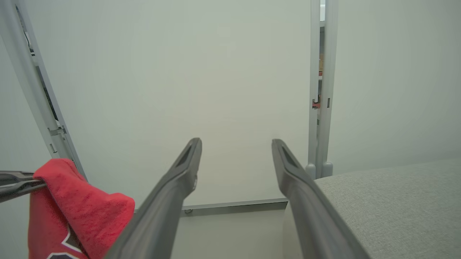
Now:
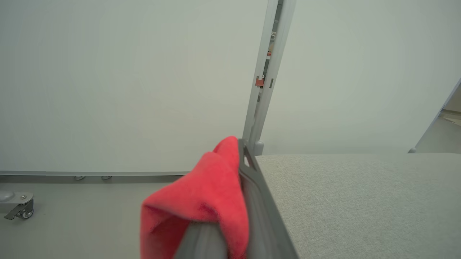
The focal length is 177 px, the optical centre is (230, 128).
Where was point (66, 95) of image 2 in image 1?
[158, 144]
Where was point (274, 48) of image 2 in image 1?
[324, 70]
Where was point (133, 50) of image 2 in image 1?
[204, 100]
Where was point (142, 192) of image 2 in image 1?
[220, 223]
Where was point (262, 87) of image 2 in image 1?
[319, 108]
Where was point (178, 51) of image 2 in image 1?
[238, 94]
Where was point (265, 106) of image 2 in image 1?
[326, 125]
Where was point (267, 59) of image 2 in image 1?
[319, 79]
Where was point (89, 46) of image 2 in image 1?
[173, 104]
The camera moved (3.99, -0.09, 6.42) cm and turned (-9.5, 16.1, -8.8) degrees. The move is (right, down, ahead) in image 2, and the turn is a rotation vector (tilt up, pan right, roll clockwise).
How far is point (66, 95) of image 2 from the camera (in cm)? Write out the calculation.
Match in image 1: (158, 144)
Lens distortion: too large to triangulate
Depth: about 52.7 cm
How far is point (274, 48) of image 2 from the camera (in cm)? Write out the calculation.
Match in image 1: (324, 70)
Lens distortion: small
With the camera's turn undone = (324, 70) rotated by (9.5, -16.1, 8.8) degrees = (280, 55)
Disparity in y = 55 - 48 = 7 px, too small to triangulate
Depth: about 58.4 cm
